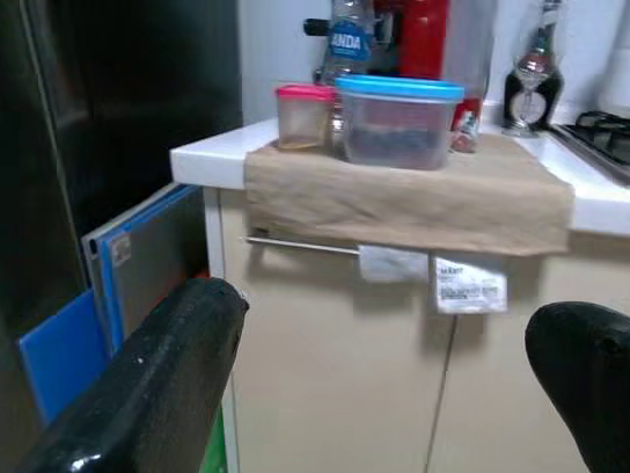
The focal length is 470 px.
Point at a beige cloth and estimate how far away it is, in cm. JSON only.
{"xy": [405, 191], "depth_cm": 48.5}
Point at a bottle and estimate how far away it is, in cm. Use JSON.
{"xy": [348, 42], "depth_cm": 64.9}
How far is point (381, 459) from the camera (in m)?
0.674
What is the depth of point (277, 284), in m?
0.578
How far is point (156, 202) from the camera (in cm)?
58.4
